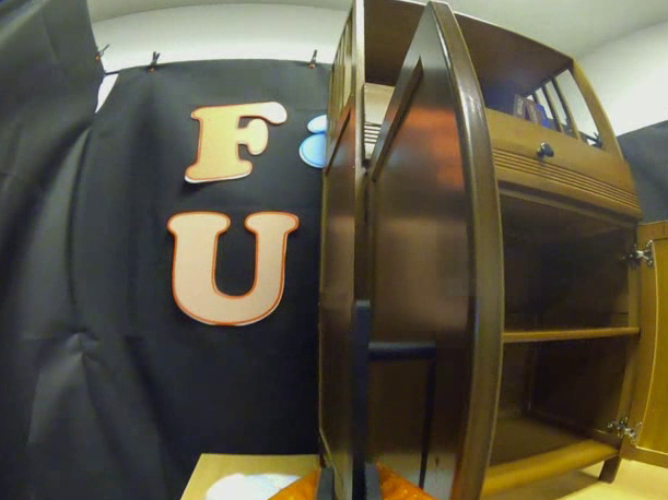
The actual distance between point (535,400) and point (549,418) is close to 8.5 cm.
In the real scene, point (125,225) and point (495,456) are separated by 107.2 cm, point to point.
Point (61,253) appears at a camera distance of 65.3 cm.
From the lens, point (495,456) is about 51.3 cm away.
